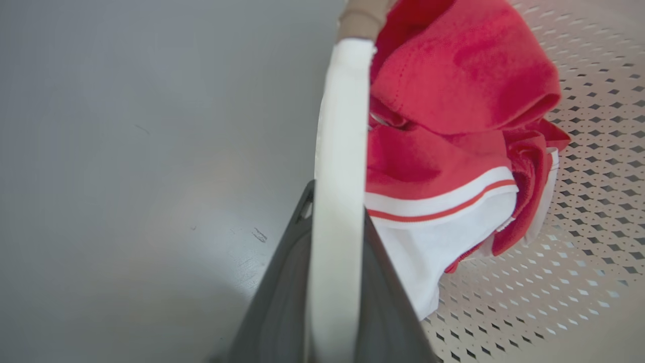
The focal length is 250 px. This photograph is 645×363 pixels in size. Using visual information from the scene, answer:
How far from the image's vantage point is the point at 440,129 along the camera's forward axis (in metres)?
0.115
